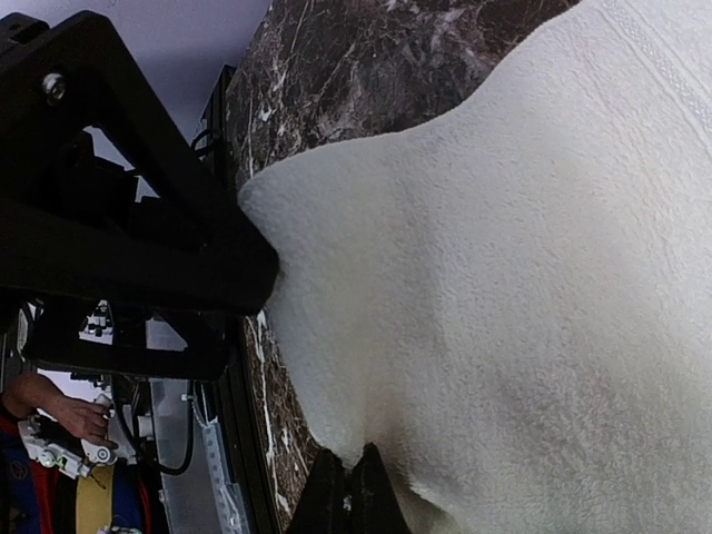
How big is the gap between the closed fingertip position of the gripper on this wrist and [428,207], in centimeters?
7.2

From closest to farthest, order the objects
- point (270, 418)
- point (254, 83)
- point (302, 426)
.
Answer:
point (302, 426) < point (270, 418) < point (254, 83)

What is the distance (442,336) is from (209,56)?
1.372 ft

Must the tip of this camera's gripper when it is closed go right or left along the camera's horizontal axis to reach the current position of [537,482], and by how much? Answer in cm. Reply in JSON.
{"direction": "right", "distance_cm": 4.0}

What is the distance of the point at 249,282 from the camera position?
0.08 meters

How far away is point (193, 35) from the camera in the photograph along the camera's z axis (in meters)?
0.34

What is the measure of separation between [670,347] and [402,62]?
132 millimetres

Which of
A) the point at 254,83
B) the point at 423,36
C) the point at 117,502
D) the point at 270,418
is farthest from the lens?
the point at 117,502

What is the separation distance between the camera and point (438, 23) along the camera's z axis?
119 mm

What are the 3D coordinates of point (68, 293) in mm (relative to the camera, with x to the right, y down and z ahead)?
(-49, 4, 55)

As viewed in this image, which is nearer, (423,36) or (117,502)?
(423,36)

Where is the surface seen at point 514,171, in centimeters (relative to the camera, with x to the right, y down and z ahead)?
(4.0, -2.3, 8.2)

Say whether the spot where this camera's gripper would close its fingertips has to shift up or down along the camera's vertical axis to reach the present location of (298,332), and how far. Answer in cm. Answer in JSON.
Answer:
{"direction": "up", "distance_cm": 3.6}

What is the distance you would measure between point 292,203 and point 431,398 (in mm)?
60

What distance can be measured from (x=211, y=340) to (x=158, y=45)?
0.38 m

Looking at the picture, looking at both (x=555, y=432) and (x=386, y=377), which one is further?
(x=386, y=377)

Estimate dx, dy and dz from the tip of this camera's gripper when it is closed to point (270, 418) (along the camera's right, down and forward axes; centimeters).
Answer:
(-4.3, 3.3, 10.7)

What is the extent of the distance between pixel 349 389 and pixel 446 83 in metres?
0.10

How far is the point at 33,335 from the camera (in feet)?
0.34

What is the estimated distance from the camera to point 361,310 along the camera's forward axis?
96 mm

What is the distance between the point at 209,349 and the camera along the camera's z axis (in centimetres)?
13.3

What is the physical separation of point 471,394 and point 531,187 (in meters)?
0.05

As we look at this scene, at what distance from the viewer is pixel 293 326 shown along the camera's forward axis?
9.2 centimetres

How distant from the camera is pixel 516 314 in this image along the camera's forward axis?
0.254 ft

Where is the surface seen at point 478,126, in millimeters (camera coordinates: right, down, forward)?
(36, -38, 93)

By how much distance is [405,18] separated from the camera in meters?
0.13

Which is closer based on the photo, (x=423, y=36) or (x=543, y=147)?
(x=543, y=147)
